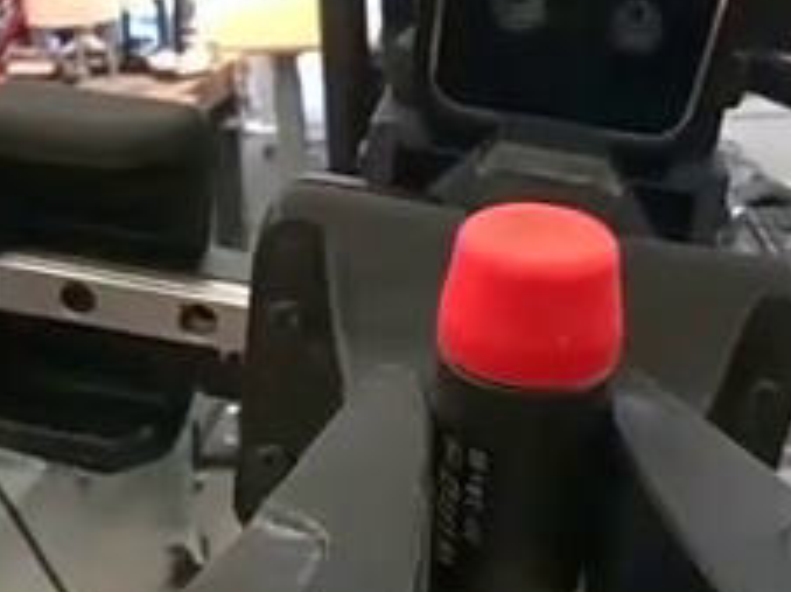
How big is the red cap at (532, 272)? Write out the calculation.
Real size: about 1.4 cm
Endpoints: (532, 204), (532, 390)
Size in the image = 390 - 204 = 186 px
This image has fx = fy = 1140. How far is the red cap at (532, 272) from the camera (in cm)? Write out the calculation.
Distance = focal length * real size / size in the image = 1140 * 1.4 / 186 = 8.6 cm
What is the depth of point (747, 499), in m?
0.075
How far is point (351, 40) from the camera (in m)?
1.134
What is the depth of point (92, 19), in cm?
197.1
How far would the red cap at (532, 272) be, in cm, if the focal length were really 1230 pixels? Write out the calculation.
Distance = focal length * real size / size in the image = 1230 * 1.4 / 186 = 9.3 cm
